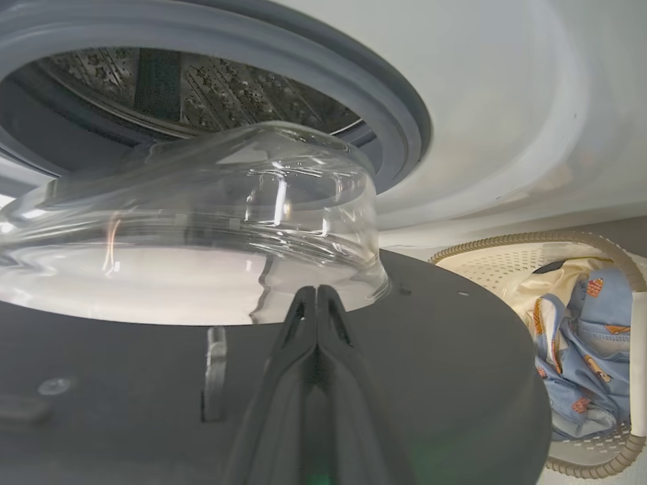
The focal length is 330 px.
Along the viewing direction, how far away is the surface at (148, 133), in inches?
Around 13.9 inches.

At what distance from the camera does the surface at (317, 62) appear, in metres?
Maybe 0.126 metres.

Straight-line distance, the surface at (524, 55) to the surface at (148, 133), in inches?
Just about 14.0 inches.

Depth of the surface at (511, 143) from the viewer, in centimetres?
The camera is 19.5 centimetres from the surface at (511, 143).

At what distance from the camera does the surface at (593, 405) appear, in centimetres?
Looks like 34.0 centimetres.

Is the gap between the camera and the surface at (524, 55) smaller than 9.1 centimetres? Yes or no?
no

